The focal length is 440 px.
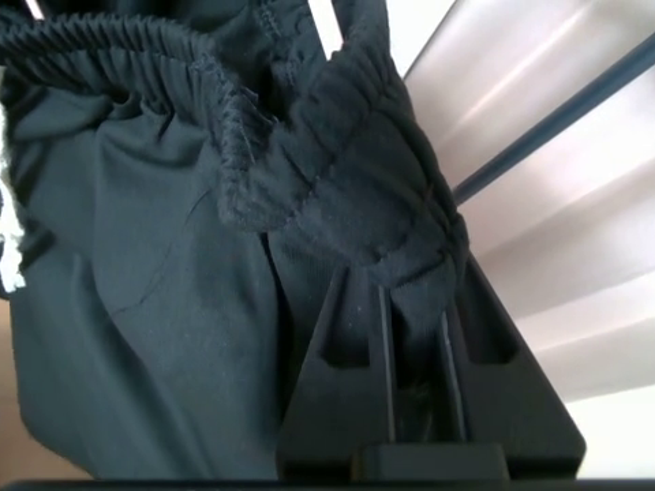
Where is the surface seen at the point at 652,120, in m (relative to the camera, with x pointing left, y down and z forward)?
(-0.399, -0.154, 0.504)

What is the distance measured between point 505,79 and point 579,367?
0.47 metres

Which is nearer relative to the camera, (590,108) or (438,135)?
(590,108)

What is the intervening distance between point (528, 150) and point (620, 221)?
0.774 feet

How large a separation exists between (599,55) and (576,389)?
51.4cm

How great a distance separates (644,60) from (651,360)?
1.457ft

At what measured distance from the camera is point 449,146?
2.433 ft

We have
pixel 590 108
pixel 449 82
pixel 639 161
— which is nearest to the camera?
pixel 590 108

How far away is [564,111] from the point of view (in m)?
0.39

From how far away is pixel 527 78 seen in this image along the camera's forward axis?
0.60 metres

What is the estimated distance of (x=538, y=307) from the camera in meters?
0.70

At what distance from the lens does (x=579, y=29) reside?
1.717 ft

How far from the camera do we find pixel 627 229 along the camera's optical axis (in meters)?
0.56

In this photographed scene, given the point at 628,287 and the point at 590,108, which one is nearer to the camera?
the point at 590,108

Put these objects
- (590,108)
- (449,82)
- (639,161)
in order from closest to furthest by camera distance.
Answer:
1. (590,108)
2. (639,161)
3. (449,82)

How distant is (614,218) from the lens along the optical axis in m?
0.57

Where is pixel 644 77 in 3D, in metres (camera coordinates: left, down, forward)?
(-0.379, -0.202, 0.493)

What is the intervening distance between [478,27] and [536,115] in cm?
15.5

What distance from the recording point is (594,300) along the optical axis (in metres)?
0.62

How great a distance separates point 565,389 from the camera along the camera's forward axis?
0.71 metres

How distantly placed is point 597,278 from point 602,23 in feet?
1.12

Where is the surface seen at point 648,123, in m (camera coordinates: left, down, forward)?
(-0.396, -0.151, 0.508)
